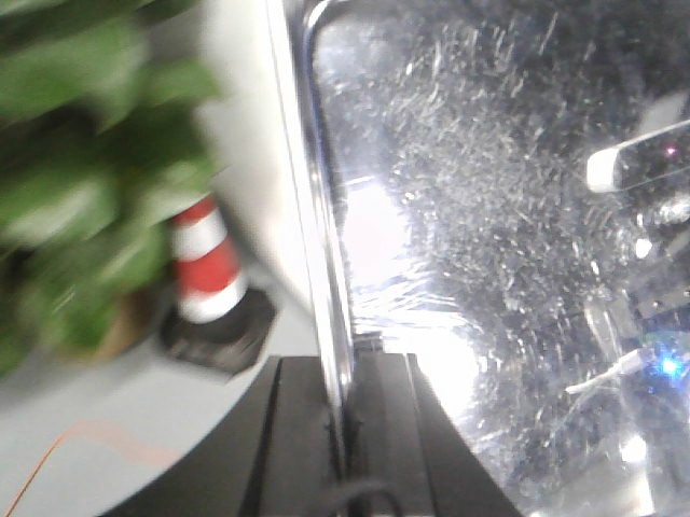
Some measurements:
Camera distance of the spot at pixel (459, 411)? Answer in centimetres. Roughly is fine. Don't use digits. eighteen centimetres
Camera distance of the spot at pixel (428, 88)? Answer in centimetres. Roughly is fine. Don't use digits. eighteen centimetres
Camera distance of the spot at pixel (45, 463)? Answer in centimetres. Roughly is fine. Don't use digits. one hundred centimetres
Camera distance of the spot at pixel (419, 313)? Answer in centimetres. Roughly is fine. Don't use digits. seventeen centimetres
